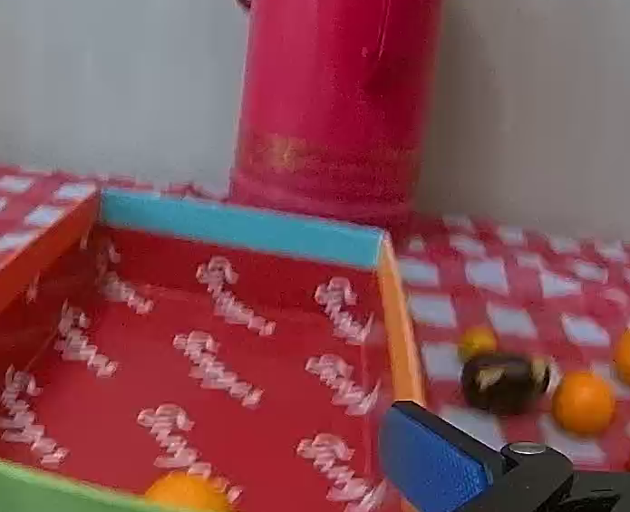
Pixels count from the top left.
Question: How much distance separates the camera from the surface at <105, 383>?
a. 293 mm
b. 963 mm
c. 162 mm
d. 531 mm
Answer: a

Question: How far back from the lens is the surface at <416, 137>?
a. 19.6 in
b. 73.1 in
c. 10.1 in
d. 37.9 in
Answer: a

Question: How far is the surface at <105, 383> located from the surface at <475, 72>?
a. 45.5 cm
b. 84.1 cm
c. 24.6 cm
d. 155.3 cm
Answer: a

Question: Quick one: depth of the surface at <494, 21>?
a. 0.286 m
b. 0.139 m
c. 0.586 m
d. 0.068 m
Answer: c

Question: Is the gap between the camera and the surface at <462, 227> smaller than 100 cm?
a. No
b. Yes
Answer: b

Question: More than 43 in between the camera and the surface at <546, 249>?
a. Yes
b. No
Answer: b

